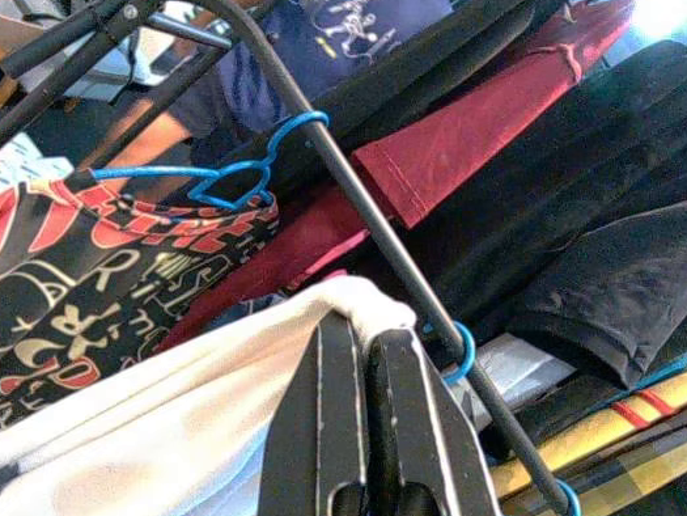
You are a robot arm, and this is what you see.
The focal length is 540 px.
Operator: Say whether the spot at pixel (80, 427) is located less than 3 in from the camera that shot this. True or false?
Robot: False
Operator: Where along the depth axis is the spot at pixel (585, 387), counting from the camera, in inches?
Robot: Somewhere near 19.9 in.
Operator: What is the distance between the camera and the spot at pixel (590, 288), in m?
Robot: It's roughly 0.476 m from the lens.
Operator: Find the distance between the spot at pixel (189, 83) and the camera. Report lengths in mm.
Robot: 677 mm, roughly.
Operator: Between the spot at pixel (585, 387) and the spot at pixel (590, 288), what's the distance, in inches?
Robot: They're about 3.8 in apart.
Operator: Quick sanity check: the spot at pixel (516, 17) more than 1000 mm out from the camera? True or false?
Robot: False
